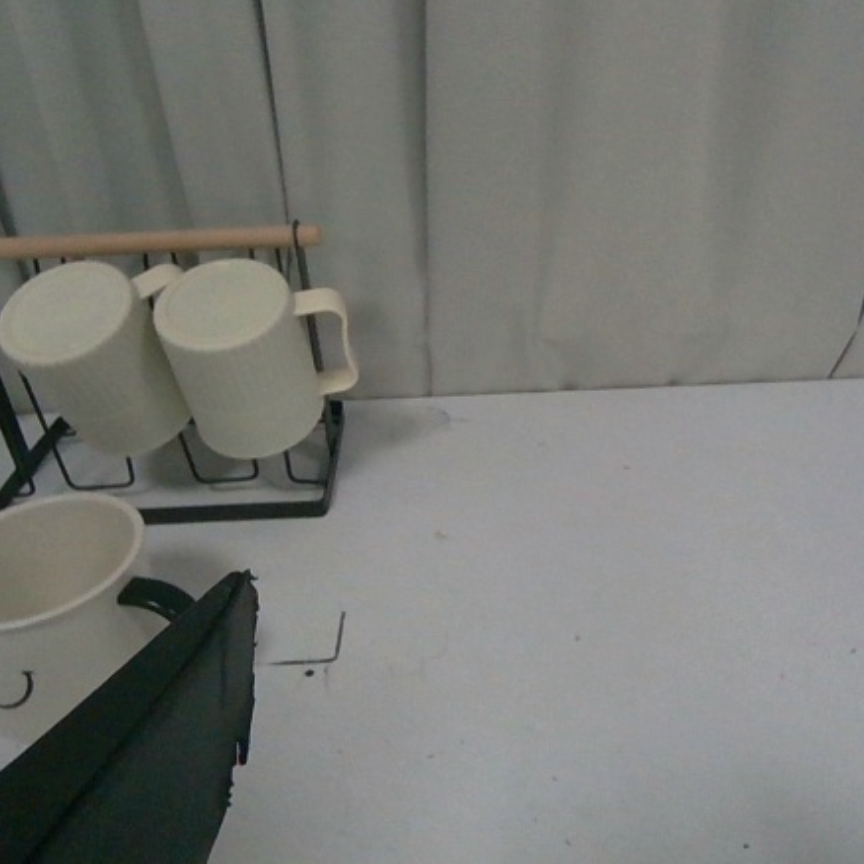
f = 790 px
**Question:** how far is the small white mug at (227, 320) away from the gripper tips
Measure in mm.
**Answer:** 360 mm

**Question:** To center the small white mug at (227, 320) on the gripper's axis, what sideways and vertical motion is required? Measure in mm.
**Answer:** 145 mm to the left, 105 mm down

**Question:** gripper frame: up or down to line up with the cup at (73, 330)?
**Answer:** down

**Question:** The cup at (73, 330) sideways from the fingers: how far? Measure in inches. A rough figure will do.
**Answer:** 9 in to the left

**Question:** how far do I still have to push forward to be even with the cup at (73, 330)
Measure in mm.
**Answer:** 305 mm

